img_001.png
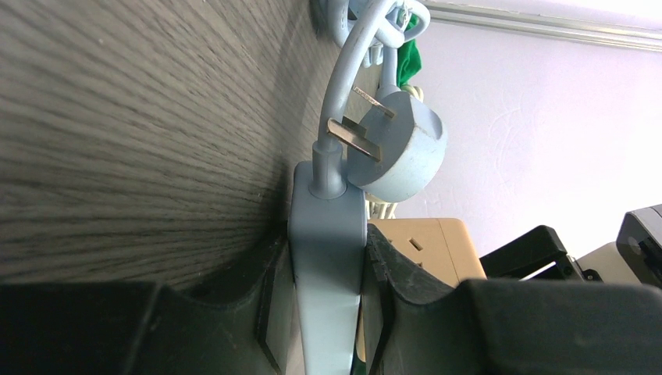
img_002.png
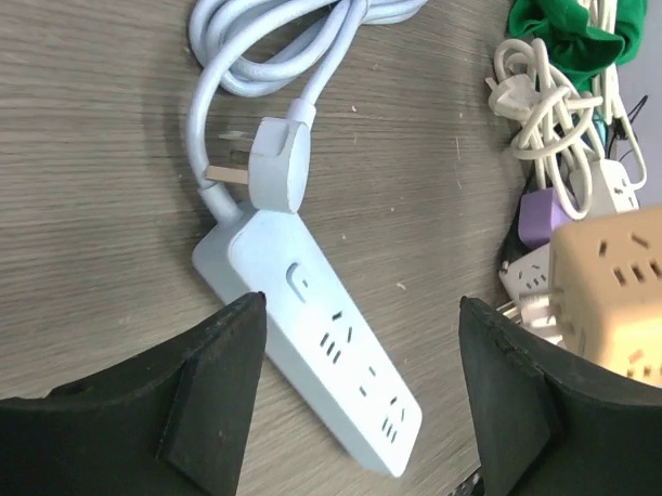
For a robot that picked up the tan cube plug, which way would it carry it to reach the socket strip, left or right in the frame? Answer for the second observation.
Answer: left
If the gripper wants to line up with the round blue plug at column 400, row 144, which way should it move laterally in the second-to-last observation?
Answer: right
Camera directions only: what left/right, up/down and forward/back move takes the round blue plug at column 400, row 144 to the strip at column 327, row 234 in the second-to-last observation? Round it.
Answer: 2 centimeters to the left, 3 centimeters down and 1 centimeter forward
